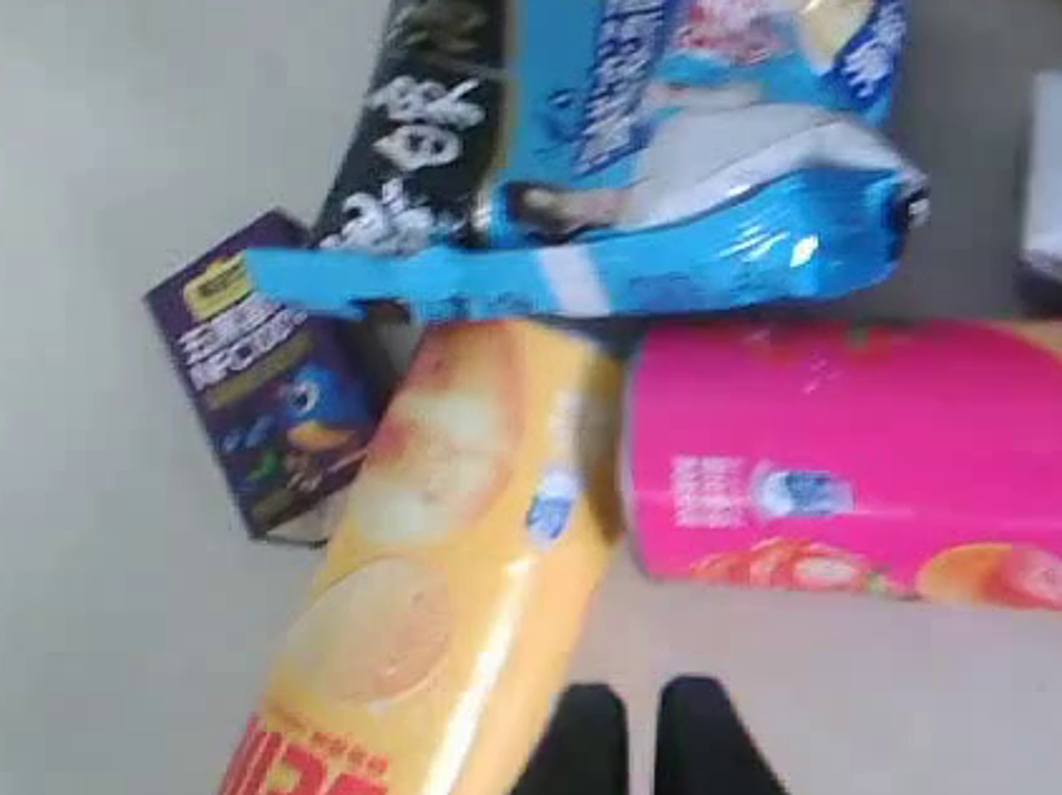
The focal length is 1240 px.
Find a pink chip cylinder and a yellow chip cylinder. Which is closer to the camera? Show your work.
Pink chip cylinder: pixel (1028, 481), depth ~ 26.1 cm
Yellow chip cylinder: pixel (388, 718), depth ~ 29.1 cm
Compare the depths: 26.1 < 29.1
Closer to the camera: pink chip cylinder
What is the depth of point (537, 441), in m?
0.299
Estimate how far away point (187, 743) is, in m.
0.373
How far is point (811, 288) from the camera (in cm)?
28.3
